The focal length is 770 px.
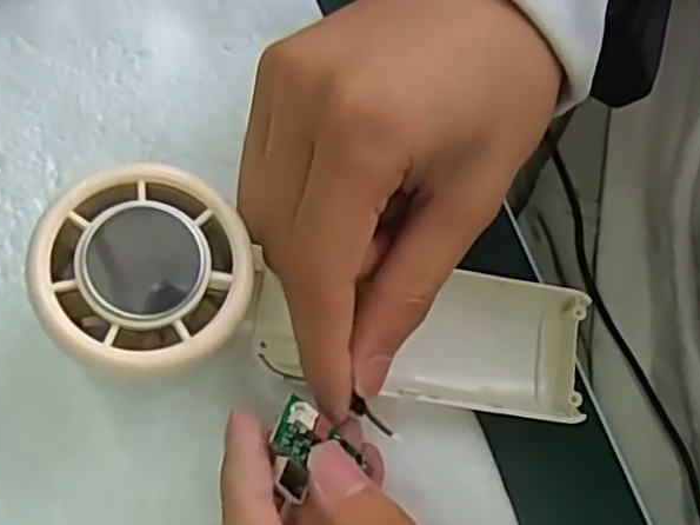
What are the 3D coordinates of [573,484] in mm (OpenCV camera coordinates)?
(74, 73, 251)

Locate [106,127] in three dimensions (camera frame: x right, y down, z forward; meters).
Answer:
(-0.084, -0.047, 0.272)

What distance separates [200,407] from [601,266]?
0.729 feet

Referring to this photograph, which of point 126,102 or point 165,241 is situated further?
point 126,102

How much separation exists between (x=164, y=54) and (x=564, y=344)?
17.3 cm

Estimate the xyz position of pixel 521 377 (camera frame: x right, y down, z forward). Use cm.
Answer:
(5.5, 3.7, 24.5)

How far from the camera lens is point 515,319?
0.254 metres

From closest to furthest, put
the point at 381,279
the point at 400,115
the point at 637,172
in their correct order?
the point at 400,115, the point at 381,279, the point at 637,172

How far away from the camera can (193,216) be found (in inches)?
8.21

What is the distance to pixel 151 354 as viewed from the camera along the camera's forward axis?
197mm

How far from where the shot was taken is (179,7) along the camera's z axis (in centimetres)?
28.4

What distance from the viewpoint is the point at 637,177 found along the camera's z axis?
14.93 inches

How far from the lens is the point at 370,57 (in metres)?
0.192

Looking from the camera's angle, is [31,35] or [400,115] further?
[31,35]

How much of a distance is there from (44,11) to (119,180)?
0.383ft

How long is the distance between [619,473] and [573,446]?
0.058ft

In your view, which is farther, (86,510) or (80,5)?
(80,5)

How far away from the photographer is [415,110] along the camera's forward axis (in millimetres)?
187

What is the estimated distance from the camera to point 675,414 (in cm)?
36.3

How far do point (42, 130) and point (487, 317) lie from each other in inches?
6.51

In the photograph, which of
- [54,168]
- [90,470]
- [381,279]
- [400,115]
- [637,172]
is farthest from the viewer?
[637,172]

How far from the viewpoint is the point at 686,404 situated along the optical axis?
35.7cm
